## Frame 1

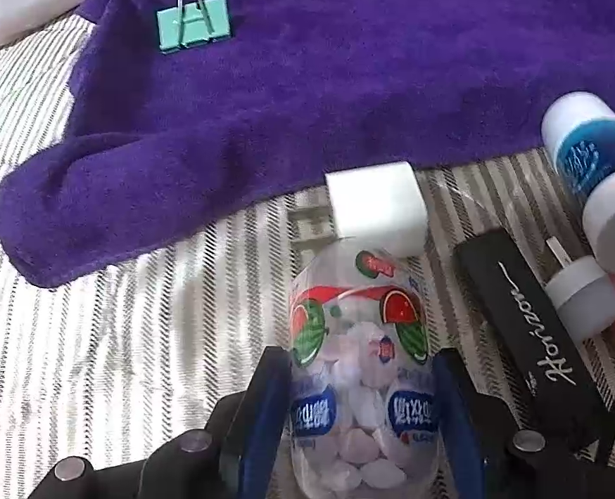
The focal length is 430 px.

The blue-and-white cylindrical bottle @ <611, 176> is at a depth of 10.8 cm.
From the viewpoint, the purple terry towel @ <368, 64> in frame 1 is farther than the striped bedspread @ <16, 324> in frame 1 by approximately 5.2 cm.
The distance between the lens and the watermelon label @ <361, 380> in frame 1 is 9.0 cm.
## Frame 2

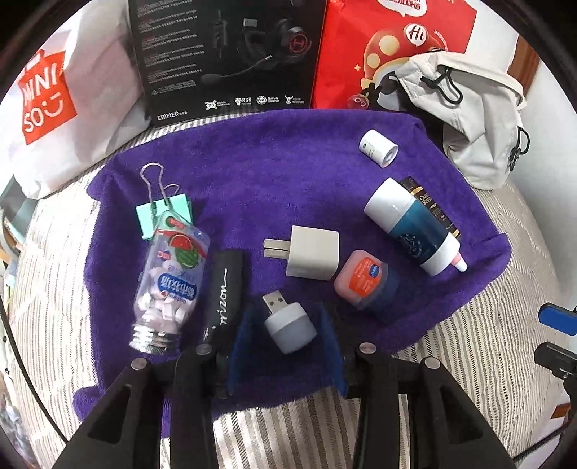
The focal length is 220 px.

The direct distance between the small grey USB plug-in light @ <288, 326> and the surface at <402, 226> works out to 10.1 cm.
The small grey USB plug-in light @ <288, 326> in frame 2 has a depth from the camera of 10.8 cm.
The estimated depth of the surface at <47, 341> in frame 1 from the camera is 14.4 cm.
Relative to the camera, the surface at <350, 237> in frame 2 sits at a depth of 15.9 cm.
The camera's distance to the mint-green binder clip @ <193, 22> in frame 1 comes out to 22.0 cm.
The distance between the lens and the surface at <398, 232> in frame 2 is 14.1 cm.
